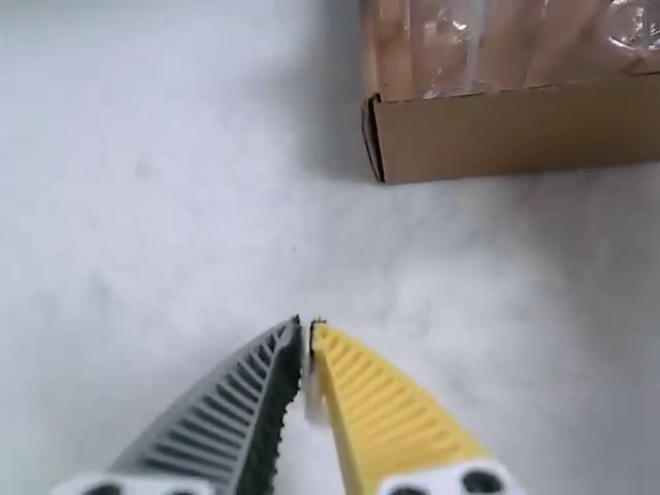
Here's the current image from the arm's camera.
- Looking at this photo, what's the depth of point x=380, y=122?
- It's about 15.4 centimeters away.
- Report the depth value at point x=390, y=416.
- It's about 9.4 centimeters away.
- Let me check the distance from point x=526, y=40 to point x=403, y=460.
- My estimate is 13.2 centimeters.
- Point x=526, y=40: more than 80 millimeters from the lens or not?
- yes
